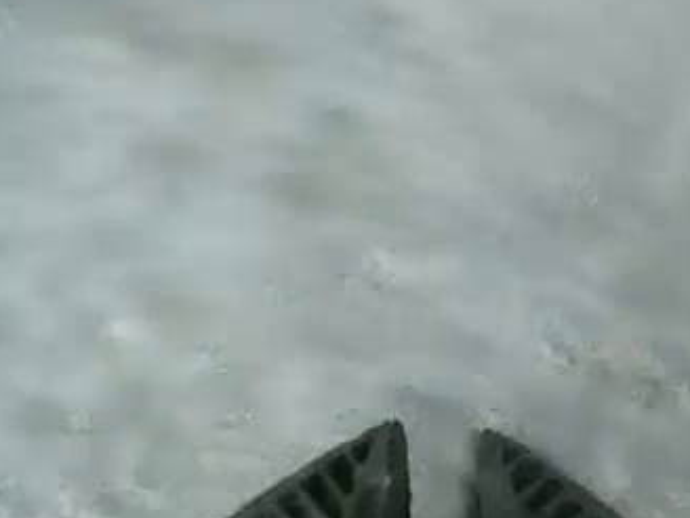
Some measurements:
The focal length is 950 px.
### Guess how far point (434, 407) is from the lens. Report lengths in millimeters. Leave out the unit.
142

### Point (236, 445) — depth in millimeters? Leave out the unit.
140

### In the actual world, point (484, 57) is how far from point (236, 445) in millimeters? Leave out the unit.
71

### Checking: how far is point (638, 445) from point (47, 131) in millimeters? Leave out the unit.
100

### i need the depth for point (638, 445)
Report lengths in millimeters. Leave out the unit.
141

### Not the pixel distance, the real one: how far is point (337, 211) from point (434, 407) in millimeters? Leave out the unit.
33

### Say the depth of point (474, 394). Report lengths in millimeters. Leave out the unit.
142

